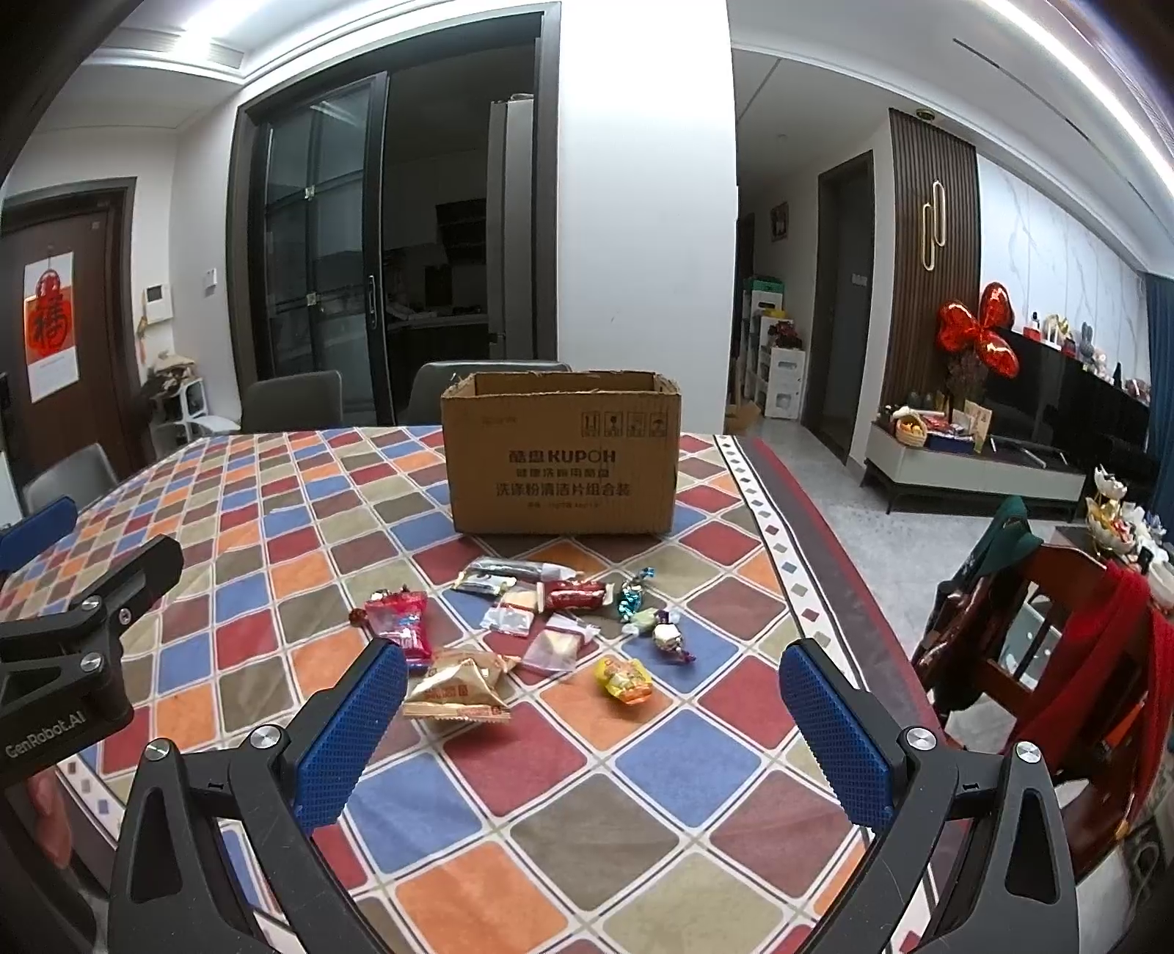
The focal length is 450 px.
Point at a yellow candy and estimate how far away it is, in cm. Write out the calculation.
Location: (624, 679)
Opposite edges: (596, 681), (652, 681)
Size in pixels = 652 - 596 = 56 px
True size ≈ 3.8 cm
Distance from the camera = focal length · true size / size in pixels = 450 · 3.8 / 56 = 30.5 cm
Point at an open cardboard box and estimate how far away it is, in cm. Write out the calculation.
Location: (560, 456)
Opposite edges: (445, 453), (678, 453)
Size in pixels = 678 - 445 = 233 px
True size ≈ 22.9 cm
Distance from the camera = focal length · true size / size in pixels = 450 · 22.9 / 233 = 44.2 cm
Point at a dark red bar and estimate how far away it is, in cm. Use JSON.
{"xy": [575, 595], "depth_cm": 36.7}
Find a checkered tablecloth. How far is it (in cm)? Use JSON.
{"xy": [661, 771], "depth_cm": 23.7}
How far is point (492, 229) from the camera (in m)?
1.516
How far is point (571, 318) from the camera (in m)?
1.432
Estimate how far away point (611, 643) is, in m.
0.339
